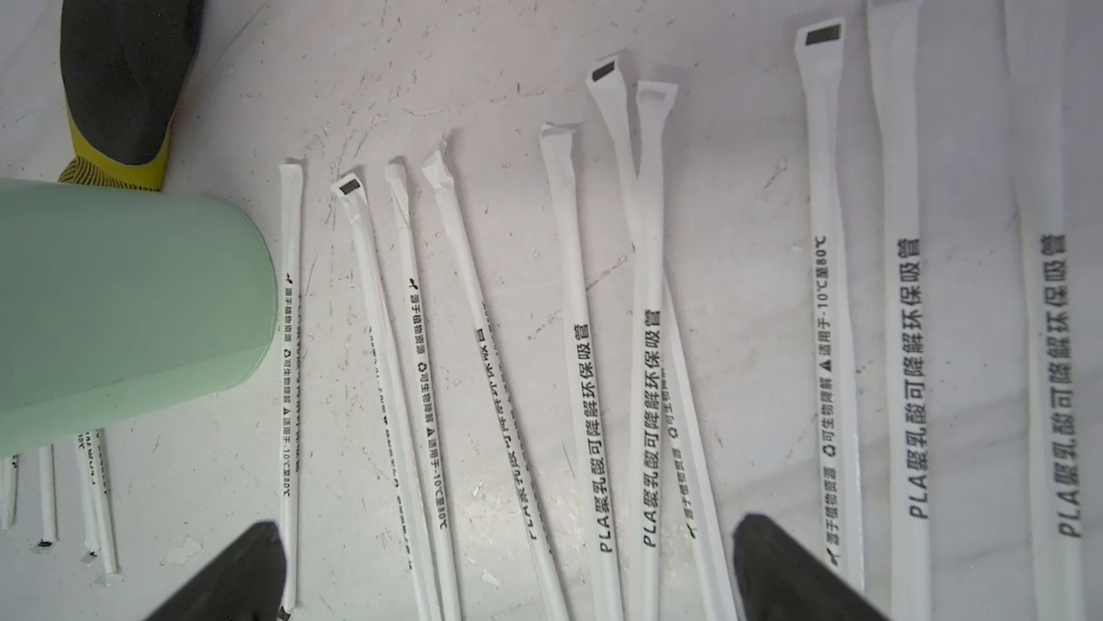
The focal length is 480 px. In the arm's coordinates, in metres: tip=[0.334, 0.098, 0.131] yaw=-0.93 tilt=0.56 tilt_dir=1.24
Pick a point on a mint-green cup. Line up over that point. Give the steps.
Mint-green cup: at (37, 310)
Where the gripper would land: (596, 403)
Error right in the image ~ -0.174 m
Error up in the image ~ 0.038 m
Image right, in the arm's axes = (cos(yaw), sin(yaw)) = (cos(-0.93), sin(-0.93)) = (0.598, -0.802)
Image up, in the arm's axes = (-sin(yaw), cos(yaw)) = (0.802, 0.598)
Move = error right * image right + error up * image up = -0.174 * (0.598, -0.802) + 0.038 * (0.802, 0.598) = (-0.074, 0.162) m
Target = tip + move = (0.334, 0.098) + (-0.074, 0.162) = (0.260, 0.260) m
Length of the move = sqrt((-0.074)**2 + 0.162**2) = 0.178 m
Lined up before moving (within 0.02 m)? 0.178 >= 0.02, so no
